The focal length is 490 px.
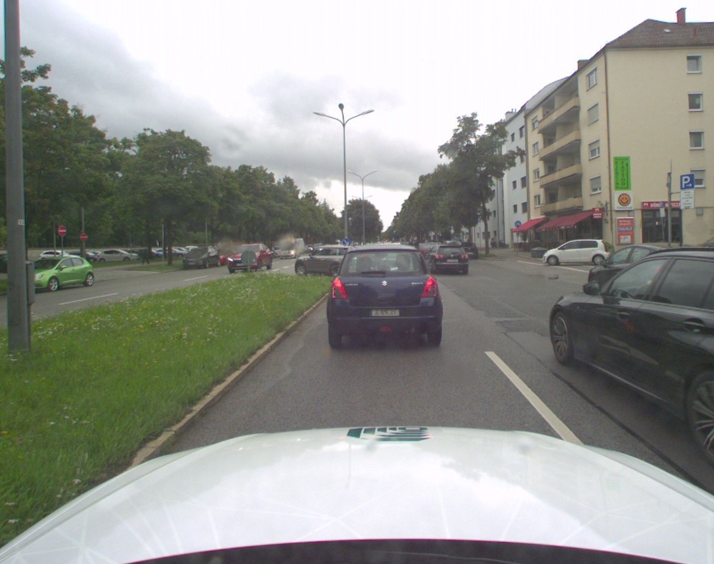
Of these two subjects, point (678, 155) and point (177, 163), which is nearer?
point (678, 155)

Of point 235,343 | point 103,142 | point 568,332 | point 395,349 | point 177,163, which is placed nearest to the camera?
point 568,332

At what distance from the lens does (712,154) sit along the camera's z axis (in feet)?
110

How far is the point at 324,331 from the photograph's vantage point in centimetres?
854

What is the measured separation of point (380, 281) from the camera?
22.6ft

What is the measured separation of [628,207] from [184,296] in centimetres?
3225

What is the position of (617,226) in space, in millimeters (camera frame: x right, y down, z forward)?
(18654, -3909, 34036)

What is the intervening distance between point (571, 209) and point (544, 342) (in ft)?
127

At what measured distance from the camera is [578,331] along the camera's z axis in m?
5.49

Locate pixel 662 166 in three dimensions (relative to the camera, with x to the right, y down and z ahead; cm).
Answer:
(2189, -815, 3357)

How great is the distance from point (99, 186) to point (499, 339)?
949 inches

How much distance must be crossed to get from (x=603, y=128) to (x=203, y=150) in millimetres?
31156

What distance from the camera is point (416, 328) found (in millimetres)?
6958

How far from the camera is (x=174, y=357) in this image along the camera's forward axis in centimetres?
577

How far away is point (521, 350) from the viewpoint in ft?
22.2

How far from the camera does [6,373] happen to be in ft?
17.2

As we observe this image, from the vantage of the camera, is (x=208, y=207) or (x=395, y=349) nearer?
(x=395, y=349)

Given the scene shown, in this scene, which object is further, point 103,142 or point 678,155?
point 103,142

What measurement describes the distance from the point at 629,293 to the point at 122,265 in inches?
1830

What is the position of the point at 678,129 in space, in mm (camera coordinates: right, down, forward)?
(23020, -10756, 33317)

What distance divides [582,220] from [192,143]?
109 feet

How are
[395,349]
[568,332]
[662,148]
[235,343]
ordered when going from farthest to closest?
1. [662,148]
2. [395,349]
3. [235,343]
4. [568,332]

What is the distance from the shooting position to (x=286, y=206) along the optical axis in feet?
214
